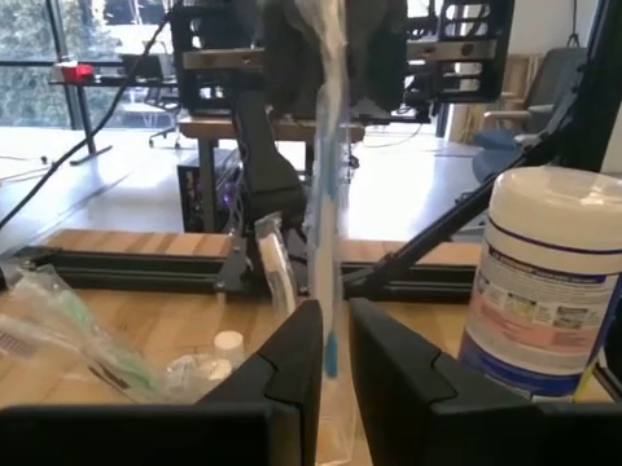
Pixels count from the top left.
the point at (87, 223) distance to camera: 279.1 centimeters
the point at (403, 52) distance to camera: 21.2 centimeters
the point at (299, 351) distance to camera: 7.4 centimeters
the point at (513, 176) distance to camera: 34.4 centimeters
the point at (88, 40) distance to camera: 392.3 centimeters
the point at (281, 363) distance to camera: 6.9 centimeters
